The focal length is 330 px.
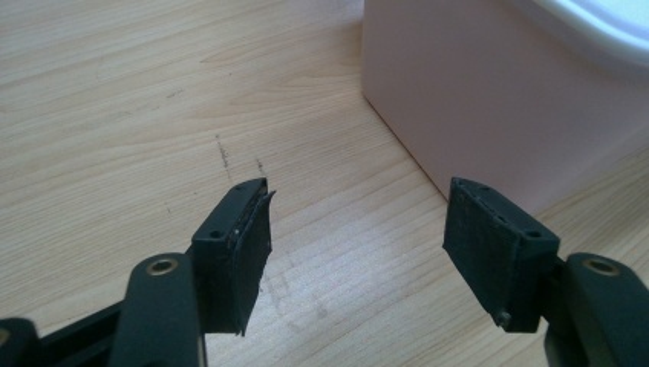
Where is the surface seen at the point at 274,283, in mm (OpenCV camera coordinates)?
(-28, 56, 185)

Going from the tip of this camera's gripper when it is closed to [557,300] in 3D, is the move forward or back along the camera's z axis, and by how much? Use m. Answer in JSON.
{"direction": "back", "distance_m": 0.046}

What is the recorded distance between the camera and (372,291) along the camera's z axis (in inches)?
7.13

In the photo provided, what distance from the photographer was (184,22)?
29.9 cm

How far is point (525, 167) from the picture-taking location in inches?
5.73

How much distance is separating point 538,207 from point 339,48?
19.2 centimetres

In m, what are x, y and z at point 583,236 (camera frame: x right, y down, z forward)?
(0.152, 0.031, 0.193)

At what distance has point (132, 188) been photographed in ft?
0.71

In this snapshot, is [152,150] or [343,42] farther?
[343,42]

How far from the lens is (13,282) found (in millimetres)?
187

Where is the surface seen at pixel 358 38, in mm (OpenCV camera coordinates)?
(29, -124, 282)

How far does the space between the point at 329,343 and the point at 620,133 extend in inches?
5.93

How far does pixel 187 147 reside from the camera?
0.23 m

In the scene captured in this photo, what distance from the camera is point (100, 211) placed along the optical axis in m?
0.21

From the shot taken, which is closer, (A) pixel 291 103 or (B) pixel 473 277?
(B) pixel 473 277

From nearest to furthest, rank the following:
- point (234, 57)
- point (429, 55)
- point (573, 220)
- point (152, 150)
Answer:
point (429, 55), point (573, 220), point (152, 150), point (234, 57)

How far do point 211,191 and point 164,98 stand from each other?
0.10 metres

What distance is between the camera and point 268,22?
296mm

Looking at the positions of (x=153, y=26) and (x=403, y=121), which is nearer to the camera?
(x=403, y=121)

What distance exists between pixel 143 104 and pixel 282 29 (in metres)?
0.13

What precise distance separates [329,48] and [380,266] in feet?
0.61

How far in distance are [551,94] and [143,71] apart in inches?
11.06

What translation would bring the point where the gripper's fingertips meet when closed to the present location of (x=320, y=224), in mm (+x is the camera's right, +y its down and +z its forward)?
(-12, 17, 87)

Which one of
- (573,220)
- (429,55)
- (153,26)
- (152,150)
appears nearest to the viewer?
(429,55)

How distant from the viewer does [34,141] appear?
0.774 ft

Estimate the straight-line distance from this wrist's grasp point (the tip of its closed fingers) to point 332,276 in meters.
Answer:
0.09

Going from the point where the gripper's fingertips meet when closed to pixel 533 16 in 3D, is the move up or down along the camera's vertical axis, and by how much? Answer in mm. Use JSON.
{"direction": "up", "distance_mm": 63}
